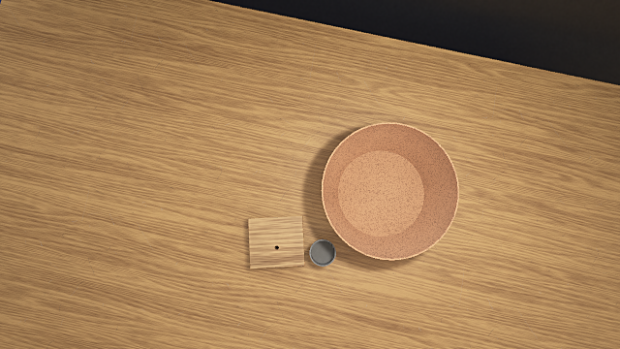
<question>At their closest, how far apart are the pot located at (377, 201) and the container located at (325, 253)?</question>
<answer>3.5 cm</answer>
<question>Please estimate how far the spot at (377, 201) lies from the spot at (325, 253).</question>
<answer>14.2 cm</answer>
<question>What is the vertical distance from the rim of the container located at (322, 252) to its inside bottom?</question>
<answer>2.4 cm</answer>
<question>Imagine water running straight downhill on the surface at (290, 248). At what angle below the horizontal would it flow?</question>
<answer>0°</answer>
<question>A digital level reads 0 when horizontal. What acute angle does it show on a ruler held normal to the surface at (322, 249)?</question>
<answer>90°</answer>
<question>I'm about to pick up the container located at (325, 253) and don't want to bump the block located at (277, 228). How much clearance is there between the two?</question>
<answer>1.0 cm</answer>
